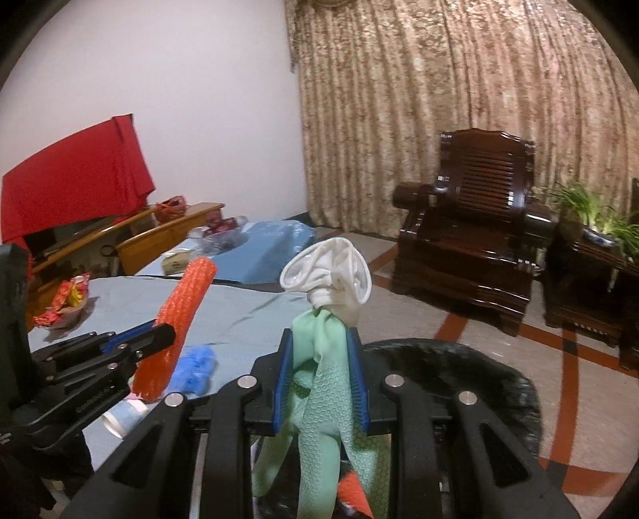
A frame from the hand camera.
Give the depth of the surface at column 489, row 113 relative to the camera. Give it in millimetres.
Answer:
Around 1119 millimetres.
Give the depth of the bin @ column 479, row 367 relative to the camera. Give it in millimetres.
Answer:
Around 277 millimetres.
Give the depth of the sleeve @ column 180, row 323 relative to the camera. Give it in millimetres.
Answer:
Around 167 millimetres.
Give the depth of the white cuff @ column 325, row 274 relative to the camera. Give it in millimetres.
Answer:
Around 120 millimetres.
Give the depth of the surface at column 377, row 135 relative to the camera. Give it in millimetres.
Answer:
Around 1886 millimetres.
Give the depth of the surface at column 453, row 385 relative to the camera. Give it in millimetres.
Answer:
Around 307 millimetres.
